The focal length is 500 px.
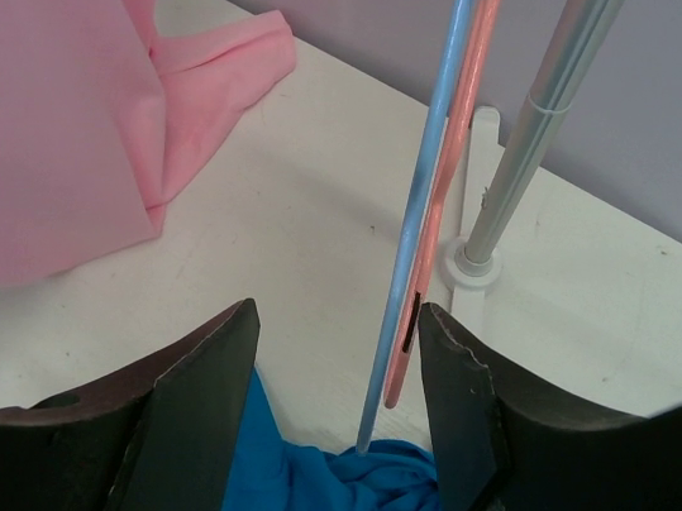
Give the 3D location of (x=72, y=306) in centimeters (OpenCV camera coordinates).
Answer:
(-25.5, 4.9, 47.8)

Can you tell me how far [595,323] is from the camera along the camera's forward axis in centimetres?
47.3

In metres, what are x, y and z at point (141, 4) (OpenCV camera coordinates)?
(-0.172, -0.217, 0.430)

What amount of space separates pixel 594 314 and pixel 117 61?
1.613ft

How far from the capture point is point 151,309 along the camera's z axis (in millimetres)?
477

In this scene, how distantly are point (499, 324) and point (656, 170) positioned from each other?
0.214m

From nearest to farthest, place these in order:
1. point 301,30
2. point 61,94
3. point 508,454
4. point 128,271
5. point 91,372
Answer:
1. point 508,454
2. point 61,94
3. point 91,372
4. point 128,271
5. point 301,30

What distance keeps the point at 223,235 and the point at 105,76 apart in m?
0.176

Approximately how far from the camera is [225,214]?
51.7 centimetres

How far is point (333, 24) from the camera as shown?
1.896 ft

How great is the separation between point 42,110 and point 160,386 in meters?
0.335

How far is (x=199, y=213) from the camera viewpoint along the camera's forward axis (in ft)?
1.697

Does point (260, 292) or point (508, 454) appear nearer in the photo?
point (508, 454)

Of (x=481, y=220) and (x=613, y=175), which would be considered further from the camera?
(x=613, y=175)

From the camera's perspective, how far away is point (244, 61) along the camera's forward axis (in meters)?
0.583

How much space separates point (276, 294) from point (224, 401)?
37.4cm

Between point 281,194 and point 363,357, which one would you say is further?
point 281,194

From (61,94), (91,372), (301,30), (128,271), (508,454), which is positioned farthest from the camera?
(301,30)

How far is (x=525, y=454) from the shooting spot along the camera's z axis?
61mm

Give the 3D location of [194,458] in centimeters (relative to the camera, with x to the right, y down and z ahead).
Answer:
(-2.7, 3.7, 9.1)

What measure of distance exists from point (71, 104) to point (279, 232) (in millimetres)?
214

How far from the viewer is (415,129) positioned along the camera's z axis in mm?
559

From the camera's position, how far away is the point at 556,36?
0.725 feet
